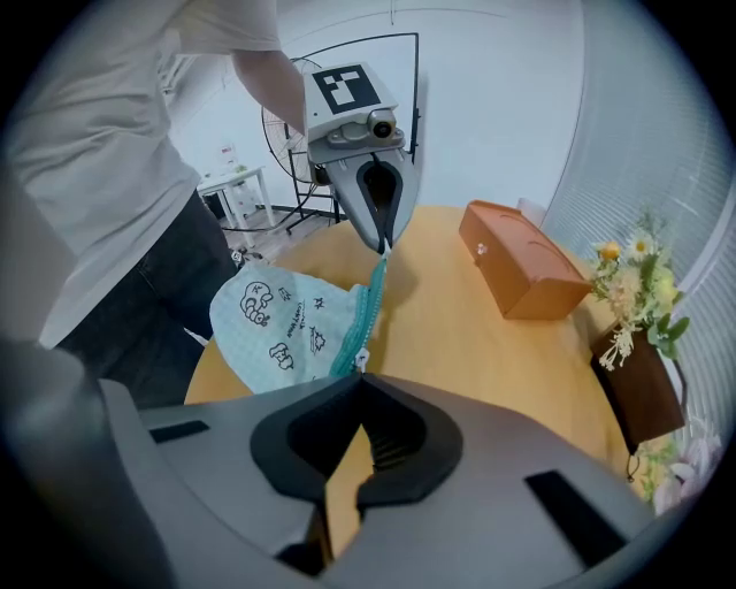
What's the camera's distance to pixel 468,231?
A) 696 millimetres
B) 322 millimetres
B
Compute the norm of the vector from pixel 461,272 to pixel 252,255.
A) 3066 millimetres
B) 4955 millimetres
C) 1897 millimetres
C
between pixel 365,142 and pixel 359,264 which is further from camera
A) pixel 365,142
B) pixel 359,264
B
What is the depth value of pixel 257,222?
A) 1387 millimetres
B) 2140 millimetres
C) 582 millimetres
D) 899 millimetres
B
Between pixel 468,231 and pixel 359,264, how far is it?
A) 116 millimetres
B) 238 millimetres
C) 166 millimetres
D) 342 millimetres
B
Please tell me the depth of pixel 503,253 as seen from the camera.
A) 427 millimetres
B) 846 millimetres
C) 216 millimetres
C
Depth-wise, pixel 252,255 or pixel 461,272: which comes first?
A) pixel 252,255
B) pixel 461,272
B
